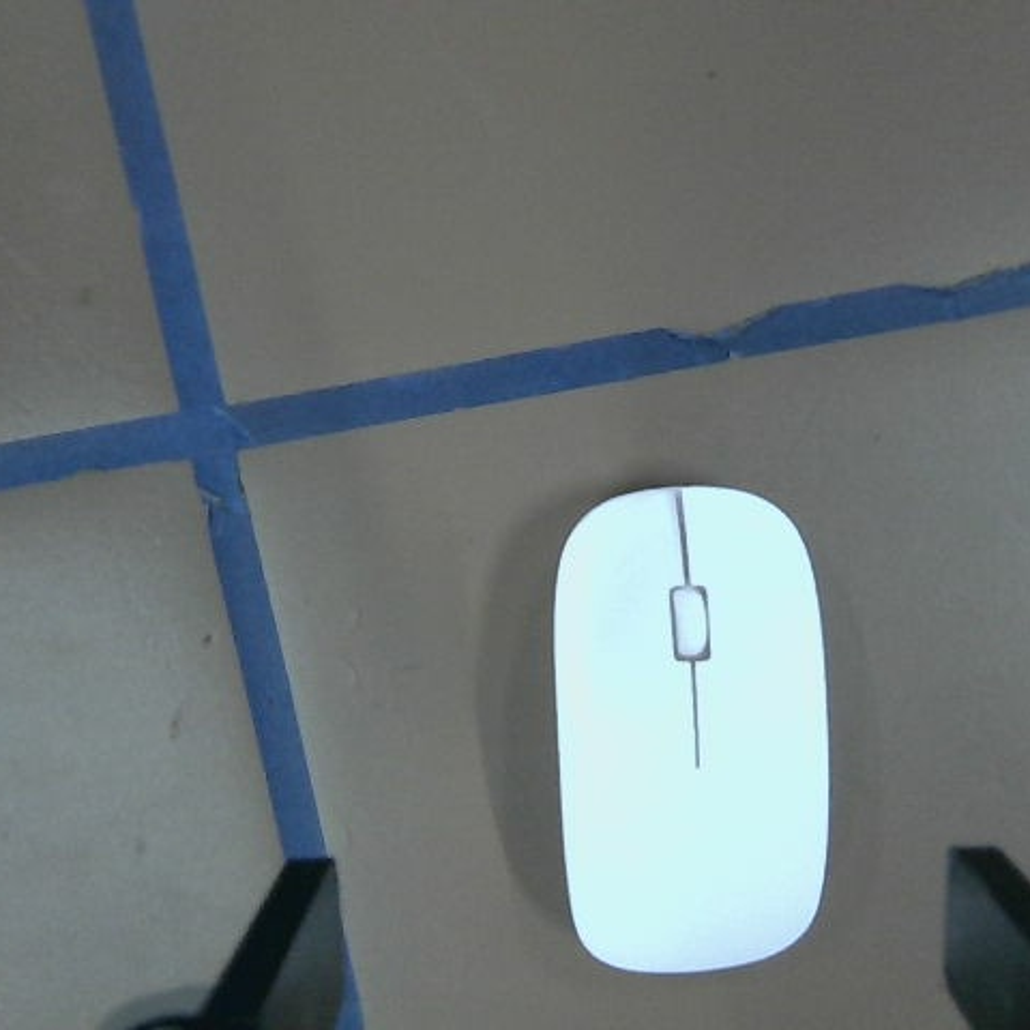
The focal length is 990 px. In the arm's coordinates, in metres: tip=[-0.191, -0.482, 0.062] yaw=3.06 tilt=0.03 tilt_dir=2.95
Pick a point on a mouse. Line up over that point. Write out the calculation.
Mouse: at (689, 642)
Spot straight below the gripper: (614, 774)
Error right in the picture ≈ 0.016 m
Error up in the picture ≈ 0.028 m
Picture right, in the arm's axes = (cos(yaw), sin(yaw)) = (cos(3.06), sin(3.06)) = (-0.997, 0.082)
Picture up, in the arm's axes = (-sin(yaw), cos(yaw)) = (-0.082, -0.997)
Move = error right × picture right + error up × picture up = 0.016 × (-0.997, 0.082) + 0.028 × (-0.082, -0.997) = (-0.018, -0.027) m
New position = tip + move = (-0.191, -0.482) + (-0.018, -0.027) = (-0.209, -0.509) m
Distance to move = √((-0.018)² + (-0.027)²) = 0.032 m
Lined up before the move (within 0.02 m)? 0.032 ≥ 0.02, so no
